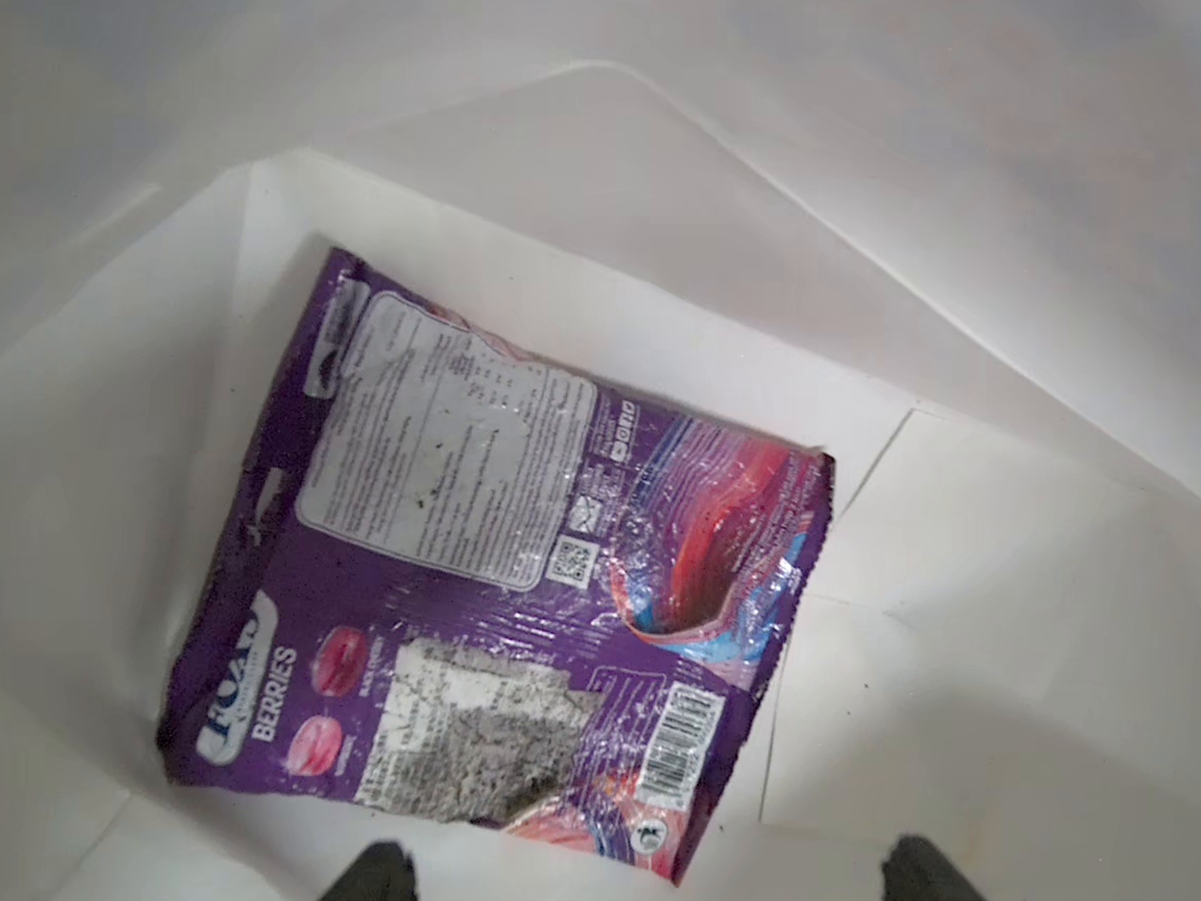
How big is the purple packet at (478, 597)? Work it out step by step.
Real size ~ 16.7 cm
Edge pixels: (233, 506), (758, 702)
Apparent size = sqrt((758 - 233)**2 + (702 - 506)**2) = 560 px
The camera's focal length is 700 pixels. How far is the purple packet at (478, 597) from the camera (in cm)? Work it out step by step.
Depth = focal length * real size / apparent size = 700 * 16.7 / 560 = 20.9 cm
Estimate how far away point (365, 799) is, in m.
0.200
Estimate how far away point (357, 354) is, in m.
0.206
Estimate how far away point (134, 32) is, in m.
0.217
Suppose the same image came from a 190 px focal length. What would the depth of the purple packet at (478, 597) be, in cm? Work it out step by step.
Depth = focal length * real size / apparent size = 190 * 16.7 / 560 = 5.7 cm
